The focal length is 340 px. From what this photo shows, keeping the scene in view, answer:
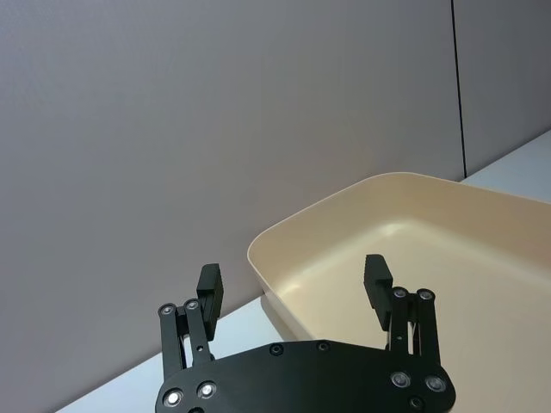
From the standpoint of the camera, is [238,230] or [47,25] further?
[238,230]

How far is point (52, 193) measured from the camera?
307 millimetres

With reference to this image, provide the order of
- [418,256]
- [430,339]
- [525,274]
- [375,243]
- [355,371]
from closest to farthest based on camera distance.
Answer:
1. [355,371]
2. [430,339]
3. [525,274]
4. [418,256]
5. [375,243]

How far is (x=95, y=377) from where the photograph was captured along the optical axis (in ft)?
1.199

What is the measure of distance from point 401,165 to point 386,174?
0.162 feet

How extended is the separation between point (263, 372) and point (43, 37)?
314 millimetres

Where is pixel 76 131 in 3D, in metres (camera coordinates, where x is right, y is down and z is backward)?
(-0.181, -0.063, -0.304)

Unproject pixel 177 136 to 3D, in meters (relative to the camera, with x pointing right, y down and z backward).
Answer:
(-0.101, -0.066, -0.345)

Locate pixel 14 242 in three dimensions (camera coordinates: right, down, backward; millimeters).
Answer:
(-237, 37, -302)

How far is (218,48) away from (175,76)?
0.172 ft

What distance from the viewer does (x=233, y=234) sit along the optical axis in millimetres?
401

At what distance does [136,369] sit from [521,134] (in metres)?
0.708

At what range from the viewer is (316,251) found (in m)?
0.445

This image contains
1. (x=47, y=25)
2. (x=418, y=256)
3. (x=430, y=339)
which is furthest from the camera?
(x=418, y=256)

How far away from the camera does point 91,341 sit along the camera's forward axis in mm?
355

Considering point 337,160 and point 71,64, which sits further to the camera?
point 337,160

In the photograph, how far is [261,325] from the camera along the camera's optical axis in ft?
1.285

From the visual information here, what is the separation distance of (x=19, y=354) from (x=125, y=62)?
298 mm

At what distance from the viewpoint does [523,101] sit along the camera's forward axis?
58.0 cm

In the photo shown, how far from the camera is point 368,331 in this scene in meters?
0.333

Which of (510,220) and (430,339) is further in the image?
(510,220)

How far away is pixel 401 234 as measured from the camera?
1.517ft

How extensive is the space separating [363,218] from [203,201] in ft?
0.734
